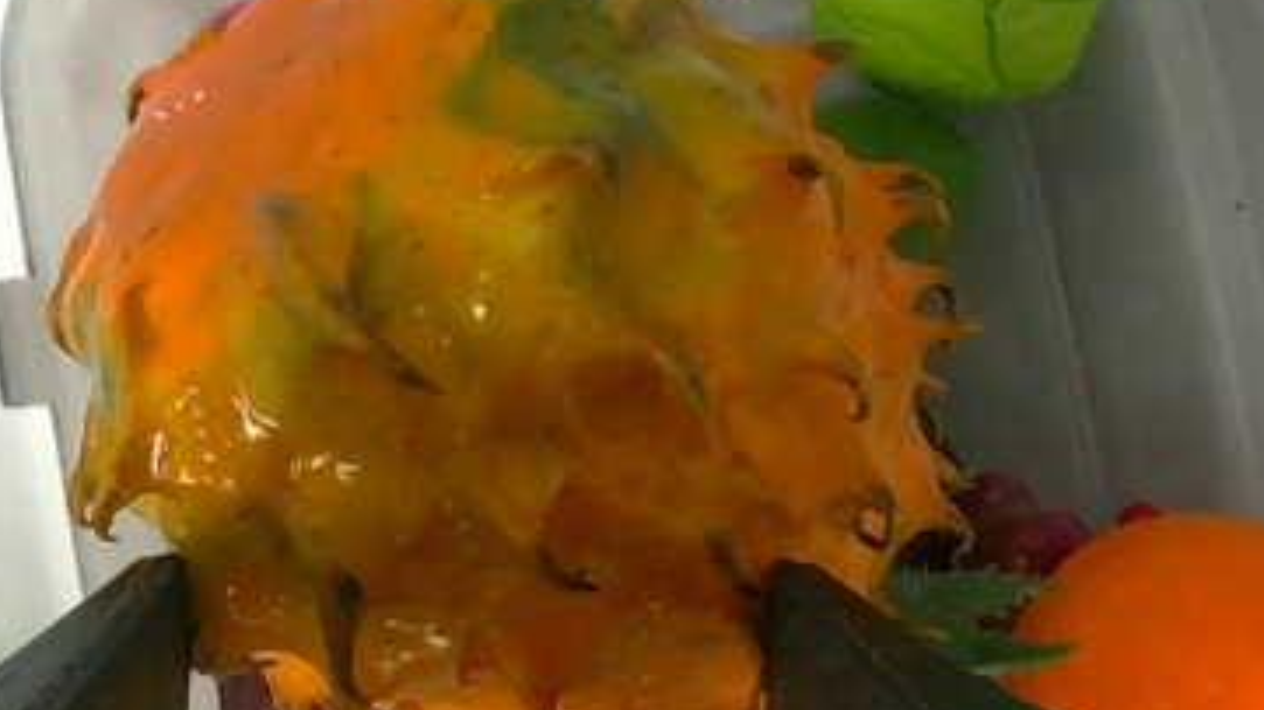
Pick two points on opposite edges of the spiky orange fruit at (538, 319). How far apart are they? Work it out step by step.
Actual size ≈ 10.2 cm
Edge pixels: (209, 664), (805, 42)
Size in pixels = √((805 - 209)² + (664 - 42)²) = 861 px
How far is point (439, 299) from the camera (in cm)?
13.3
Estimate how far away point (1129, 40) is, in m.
0.338
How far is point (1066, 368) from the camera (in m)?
0.347
